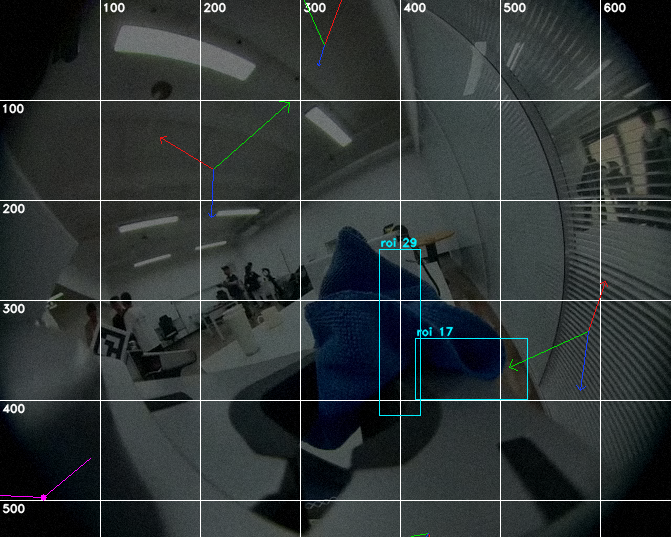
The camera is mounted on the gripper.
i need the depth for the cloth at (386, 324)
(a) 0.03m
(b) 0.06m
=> b
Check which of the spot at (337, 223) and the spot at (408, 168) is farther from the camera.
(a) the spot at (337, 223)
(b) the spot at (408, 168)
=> a
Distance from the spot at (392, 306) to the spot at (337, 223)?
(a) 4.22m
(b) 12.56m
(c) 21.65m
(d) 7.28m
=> a
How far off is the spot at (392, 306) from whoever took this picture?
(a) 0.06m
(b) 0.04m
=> a
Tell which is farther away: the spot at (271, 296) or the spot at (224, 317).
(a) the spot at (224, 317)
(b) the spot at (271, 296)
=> b
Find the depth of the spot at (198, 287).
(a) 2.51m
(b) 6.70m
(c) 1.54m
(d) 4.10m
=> d
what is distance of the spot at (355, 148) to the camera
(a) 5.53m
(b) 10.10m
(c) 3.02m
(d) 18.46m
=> c
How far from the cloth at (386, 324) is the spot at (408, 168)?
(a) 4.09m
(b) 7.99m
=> a
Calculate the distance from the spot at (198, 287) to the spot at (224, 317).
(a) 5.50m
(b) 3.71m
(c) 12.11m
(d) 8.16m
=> a
